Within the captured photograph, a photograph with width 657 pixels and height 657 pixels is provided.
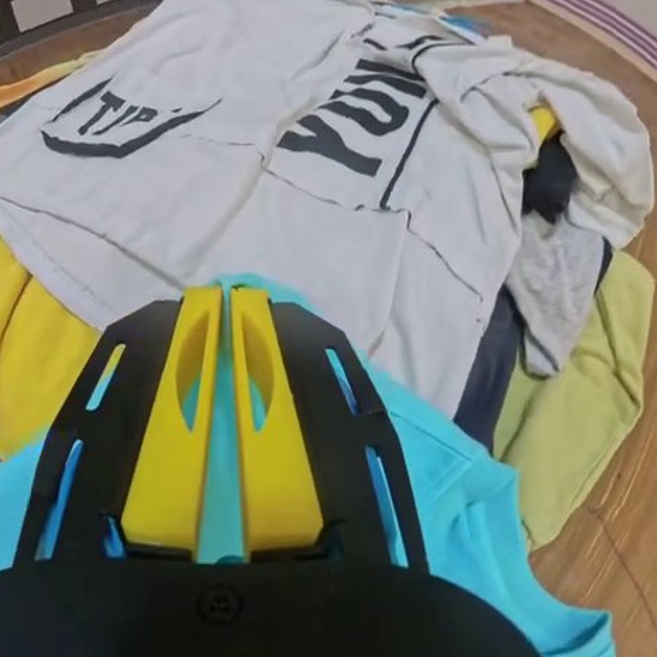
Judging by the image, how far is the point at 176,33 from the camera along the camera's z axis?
1.153ft

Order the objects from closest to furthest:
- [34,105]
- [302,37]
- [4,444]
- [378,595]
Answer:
[378,595] < [4,444] < [34,105] < [302,37]

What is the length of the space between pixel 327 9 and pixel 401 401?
0.48 metres

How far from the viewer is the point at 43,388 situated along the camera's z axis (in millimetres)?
210

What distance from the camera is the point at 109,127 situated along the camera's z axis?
0.939 feet

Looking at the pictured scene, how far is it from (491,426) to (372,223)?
0.17 m

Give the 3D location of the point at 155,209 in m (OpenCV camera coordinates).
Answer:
(-0.115, -0.081, 0.241)

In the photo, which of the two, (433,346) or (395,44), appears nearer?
(433,346)

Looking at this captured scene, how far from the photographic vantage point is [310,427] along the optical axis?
79 millimetres

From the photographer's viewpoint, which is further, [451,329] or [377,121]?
[377,121]

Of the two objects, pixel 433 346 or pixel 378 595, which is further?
pixel 433 346

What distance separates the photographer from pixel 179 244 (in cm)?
23.6

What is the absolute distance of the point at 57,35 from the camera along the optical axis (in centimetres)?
152.5

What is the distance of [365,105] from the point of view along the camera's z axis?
31.6 cm

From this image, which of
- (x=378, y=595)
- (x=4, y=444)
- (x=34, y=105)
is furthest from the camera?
(x=34, y=105)

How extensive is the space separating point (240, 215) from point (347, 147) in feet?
0.36

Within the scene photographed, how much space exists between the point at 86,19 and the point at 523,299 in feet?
8.82

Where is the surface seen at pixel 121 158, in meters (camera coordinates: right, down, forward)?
(-0.156, -0.134, 0.259)

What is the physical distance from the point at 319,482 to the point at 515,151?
315 millimetres

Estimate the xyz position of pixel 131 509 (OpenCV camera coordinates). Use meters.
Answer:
(-0.032, 0.032, 0.058)

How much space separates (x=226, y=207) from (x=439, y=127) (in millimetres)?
191

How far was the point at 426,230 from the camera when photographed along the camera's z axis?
27.0cm

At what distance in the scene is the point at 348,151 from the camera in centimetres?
29.9
